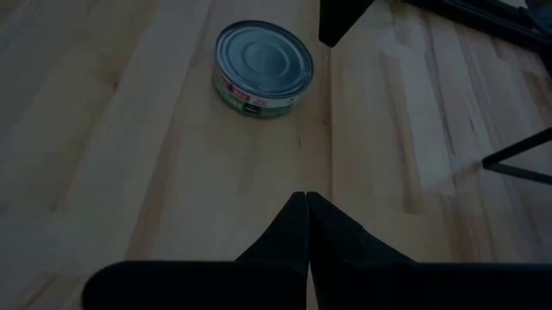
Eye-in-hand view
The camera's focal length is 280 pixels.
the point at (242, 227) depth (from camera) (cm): 20
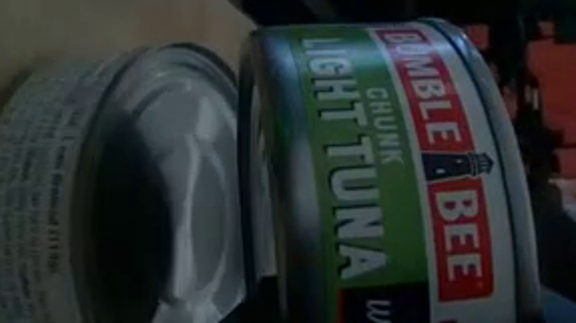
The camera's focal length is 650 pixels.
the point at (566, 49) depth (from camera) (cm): 270
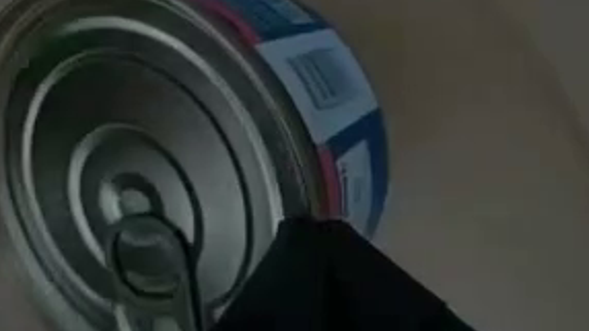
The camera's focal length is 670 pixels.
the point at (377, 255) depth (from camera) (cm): 9
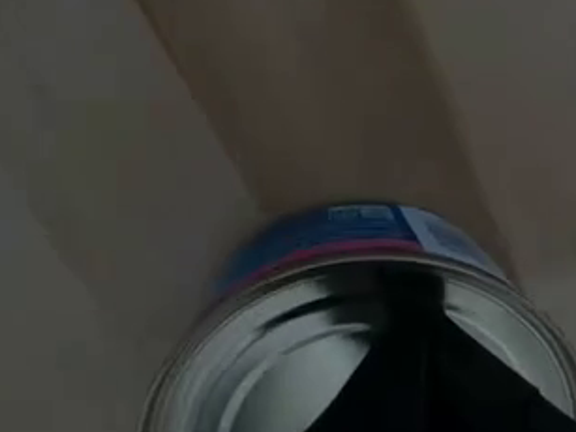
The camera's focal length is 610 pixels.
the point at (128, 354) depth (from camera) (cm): 15
